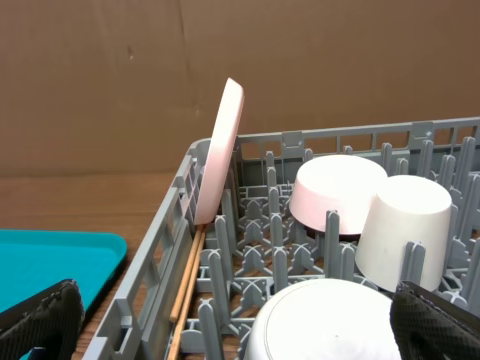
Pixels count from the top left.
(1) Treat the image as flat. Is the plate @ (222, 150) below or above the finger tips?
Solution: Above.
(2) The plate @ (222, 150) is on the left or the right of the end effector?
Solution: Left.
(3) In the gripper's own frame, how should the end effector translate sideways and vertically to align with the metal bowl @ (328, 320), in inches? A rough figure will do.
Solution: 2 inches to the right, then 3 inches down.
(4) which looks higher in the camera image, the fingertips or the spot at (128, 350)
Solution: The fingertips.
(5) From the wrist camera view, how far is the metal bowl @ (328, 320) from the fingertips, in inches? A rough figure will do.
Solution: 5 inches.
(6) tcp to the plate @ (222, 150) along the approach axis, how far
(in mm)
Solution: 231 millimeters.
